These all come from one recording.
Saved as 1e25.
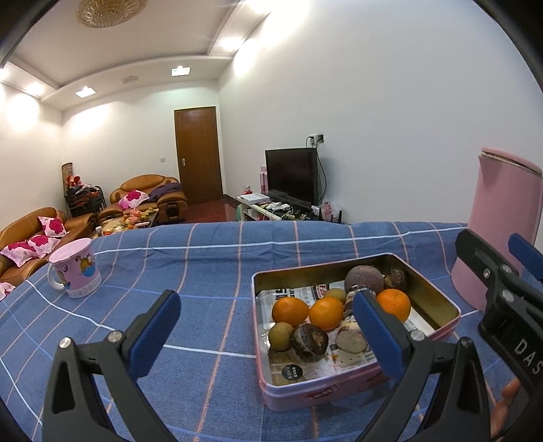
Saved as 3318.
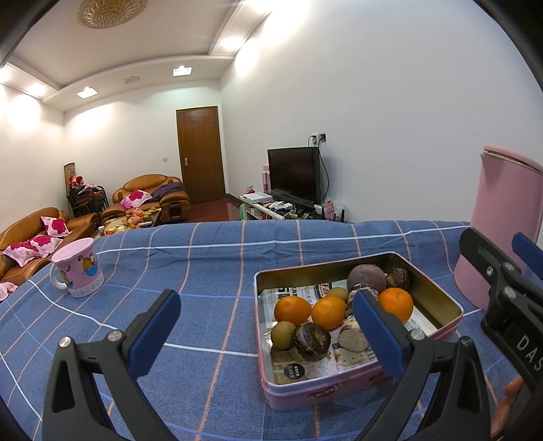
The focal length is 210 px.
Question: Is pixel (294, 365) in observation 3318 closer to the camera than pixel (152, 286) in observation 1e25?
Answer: Yes.

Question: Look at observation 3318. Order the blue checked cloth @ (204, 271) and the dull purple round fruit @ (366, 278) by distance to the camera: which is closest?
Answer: dull purple round fruit

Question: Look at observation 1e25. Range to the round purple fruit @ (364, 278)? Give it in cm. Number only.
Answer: 21.5

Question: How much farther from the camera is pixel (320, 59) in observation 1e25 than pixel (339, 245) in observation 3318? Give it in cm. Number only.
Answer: 89.3

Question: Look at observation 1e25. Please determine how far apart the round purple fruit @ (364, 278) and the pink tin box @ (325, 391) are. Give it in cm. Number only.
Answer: 14.1

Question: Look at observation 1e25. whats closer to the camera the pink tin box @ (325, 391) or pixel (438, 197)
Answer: pink tin box @ (325, 391)

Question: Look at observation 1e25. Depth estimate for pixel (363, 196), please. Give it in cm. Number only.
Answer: 127.1

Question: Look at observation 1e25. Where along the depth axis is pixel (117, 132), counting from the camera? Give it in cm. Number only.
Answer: 298.7

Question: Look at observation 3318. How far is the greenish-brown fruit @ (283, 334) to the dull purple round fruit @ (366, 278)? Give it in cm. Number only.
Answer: 11.3

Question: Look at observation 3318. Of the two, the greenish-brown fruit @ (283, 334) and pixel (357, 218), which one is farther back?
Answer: pixel (357, 218)

